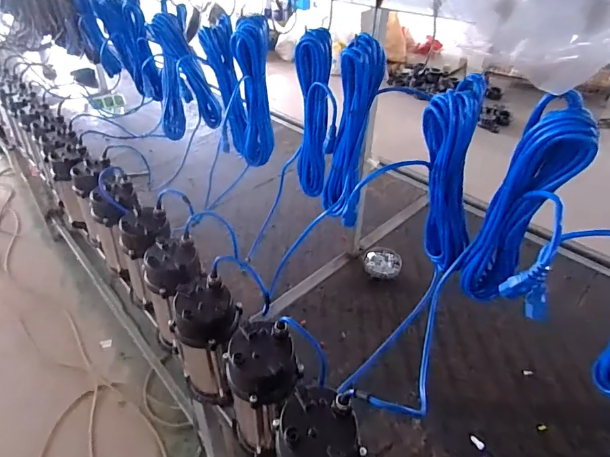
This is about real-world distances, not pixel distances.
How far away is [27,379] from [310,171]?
1.649m

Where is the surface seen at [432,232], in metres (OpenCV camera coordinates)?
(0.228, 0.003, 0.750)

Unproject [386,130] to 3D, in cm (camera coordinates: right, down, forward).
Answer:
(19.3, -24.0, 97.3)

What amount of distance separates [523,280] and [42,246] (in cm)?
251.9

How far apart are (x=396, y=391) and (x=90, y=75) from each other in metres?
2.500

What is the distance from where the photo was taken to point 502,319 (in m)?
1.014

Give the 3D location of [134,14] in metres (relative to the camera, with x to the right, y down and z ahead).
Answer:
(-0.521, -0.656, 1.153)

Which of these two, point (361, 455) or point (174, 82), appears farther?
point (174, 82)

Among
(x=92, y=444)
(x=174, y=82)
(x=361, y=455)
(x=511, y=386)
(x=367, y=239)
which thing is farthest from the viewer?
(x=92, y=444)

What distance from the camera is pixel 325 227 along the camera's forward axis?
4.126 ft

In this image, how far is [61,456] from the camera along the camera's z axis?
4.886ft

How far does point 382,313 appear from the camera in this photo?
3.547 feet

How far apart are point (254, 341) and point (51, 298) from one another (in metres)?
1.783

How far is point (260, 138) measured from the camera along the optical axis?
993 millimetres

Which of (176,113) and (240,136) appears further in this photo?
(176,113)

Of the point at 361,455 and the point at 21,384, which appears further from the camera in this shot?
the point at 21,384

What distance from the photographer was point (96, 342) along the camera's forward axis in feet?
6.040

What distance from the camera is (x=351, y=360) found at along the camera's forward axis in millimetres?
982

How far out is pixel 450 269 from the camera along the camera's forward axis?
735 millimetres

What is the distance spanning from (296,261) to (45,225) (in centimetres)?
179.5

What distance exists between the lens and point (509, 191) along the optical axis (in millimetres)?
576

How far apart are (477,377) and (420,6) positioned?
79.4cm

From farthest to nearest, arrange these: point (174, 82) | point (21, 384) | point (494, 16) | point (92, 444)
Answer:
point (21, 384) > point (92, 444) > point (174, 82) > point (494, 16)
